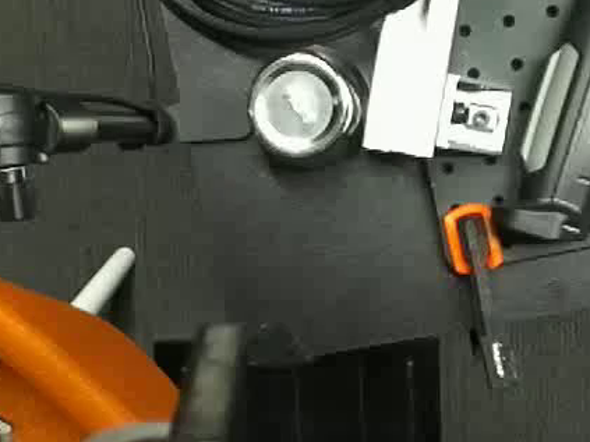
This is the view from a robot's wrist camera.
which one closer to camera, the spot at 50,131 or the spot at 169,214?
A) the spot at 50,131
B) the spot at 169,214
A) the spot at 50,131
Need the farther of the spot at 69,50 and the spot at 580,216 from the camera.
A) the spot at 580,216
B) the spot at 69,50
B) the spot at 69,50
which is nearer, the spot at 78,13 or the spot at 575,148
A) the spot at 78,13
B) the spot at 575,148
B) the spot at 575,148
